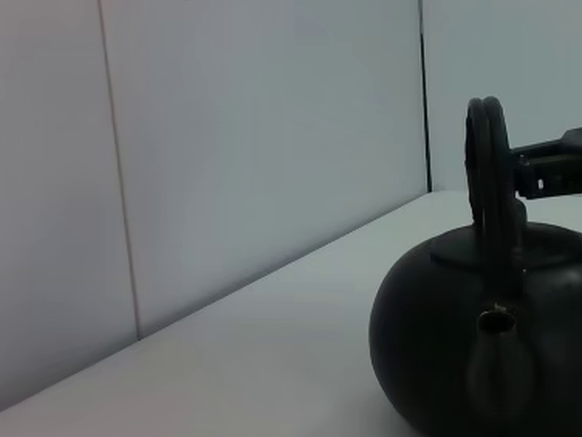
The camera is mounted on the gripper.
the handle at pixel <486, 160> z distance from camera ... 41.0 centimeters.
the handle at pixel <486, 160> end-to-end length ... 7.5 centimeters.
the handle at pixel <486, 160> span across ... 1.9 centimeters.
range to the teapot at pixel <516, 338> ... 39.8 centimeters.
